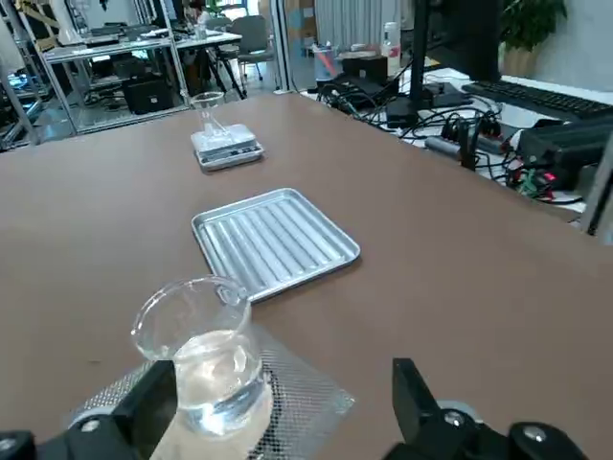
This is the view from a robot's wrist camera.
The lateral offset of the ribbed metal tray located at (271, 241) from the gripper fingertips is 4.9 centimetres to the left.
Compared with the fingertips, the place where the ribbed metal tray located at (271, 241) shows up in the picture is higher.
